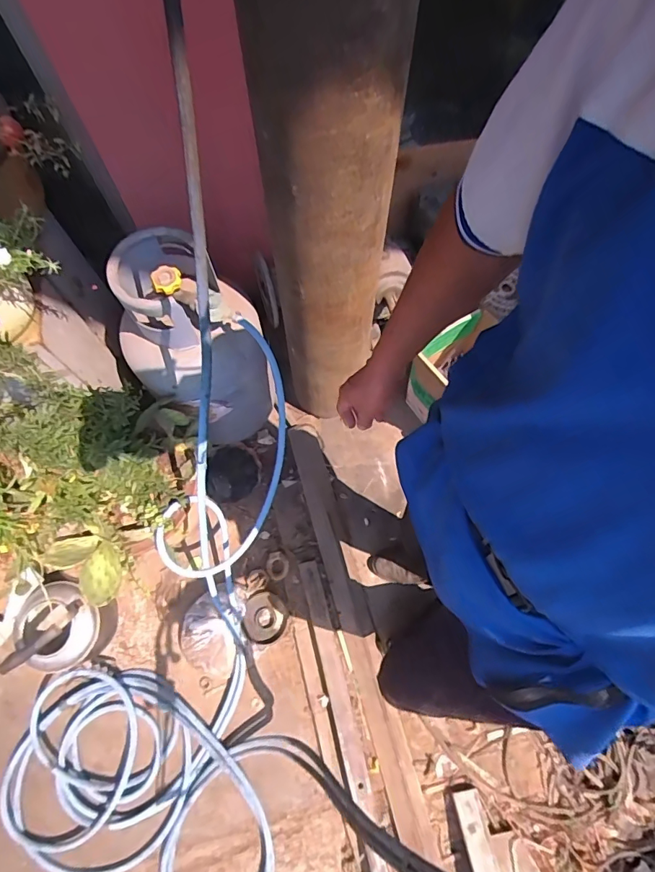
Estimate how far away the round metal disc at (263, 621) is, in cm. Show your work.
Edge pixels: (264, 591), (264, 644)
Physical span ≈ 14.5 cm
Span in pixels = 644 - 591 = 53 px
Focal length ≈ 460 px
Distance from the camera = focal length × physical span / span in pixels = 460 × 14.5 / 53 = 125.8 cm
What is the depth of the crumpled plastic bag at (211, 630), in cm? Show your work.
Edge pixels: (236, 585), (219, 679)
Physical span ≈ 25.6 cm
Span in pixels = √((236 - 219)² + (679 - 585)²) = 96 px
Distance from the camera = focal length × physical span / span in pixels = 460 × 25.6 / 96 = 122.7 cm
